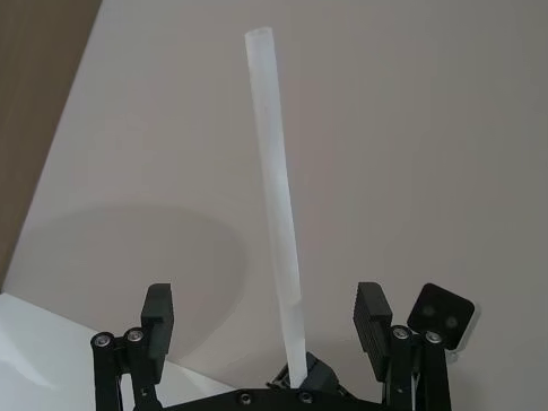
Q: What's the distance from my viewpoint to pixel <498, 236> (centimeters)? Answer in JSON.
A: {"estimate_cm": 63.6}
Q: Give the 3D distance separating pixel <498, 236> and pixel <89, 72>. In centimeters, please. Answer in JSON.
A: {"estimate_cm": 62.3}
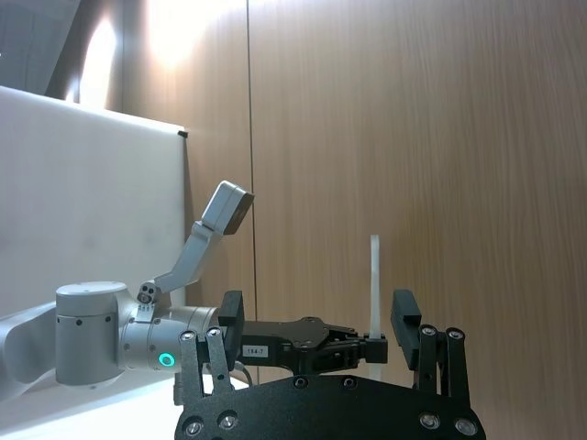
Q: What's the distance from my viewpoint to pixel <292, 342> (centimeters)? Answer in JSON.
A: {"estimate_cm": 28.3}
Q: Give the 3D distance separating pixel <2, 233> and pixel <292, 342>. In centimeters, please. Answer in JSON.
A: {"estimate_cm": 83.7}
